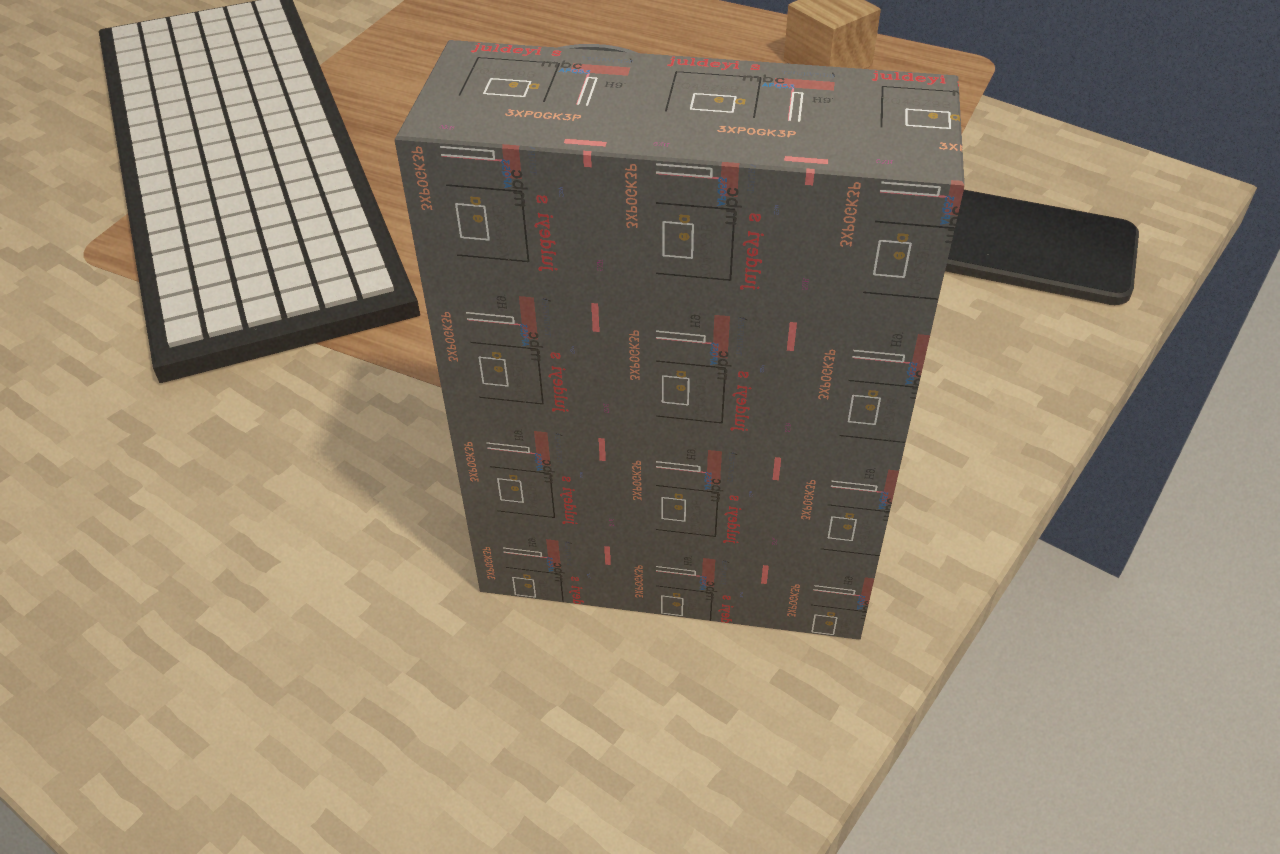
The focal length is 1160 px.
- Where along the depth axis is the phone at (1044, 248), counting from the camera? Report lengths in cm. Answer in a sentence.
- It's roughly 61.8 cm from the lens.
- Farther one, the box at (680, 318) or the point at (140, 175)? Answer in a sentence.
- The point at (140, 175) is farther.
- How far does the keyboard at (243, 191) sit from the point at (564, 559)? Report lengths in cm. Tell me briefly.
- Around 32.9 cm.
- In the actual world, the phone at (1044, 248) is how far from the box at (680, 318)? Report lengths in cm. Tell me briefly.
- About 33.9 cm apart.
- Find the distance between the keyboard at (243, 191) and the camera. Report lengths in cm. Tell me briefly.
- Around 64.7 cm.
